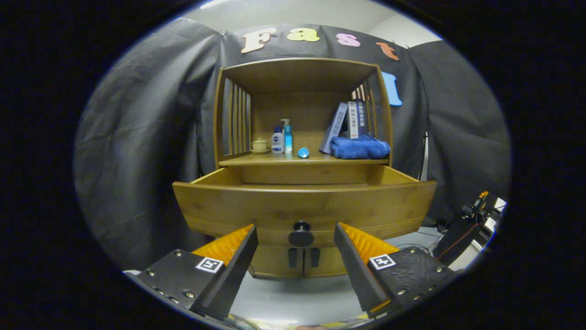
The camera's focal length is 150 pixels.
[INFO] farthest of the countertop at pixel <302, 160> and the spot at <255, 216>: countertop at pixel <302, 160>
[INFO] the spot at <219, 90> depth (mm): 377
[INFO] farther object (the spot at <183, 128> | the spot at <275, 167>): spot at <183, 128>
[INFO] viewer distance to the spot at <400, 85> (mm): 697
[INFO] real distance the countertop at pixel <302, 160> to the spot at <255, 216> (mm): 247
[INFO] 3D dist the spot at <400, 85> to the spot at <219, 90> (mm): 1130
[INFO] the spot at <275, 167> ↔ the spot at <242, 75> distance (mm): 429
